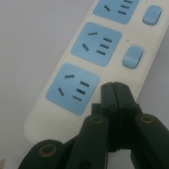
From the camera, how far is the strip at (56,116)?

Around 4.7 in.

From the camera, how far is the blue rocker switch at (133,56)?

Around 4.7 in.

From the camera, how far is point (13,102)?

Around 6.2 in.

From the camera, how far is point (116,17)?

Around 5.2 in.

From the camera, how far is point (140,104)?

Around 6.0 in.

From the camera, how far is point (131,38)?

Around 4.9 in.

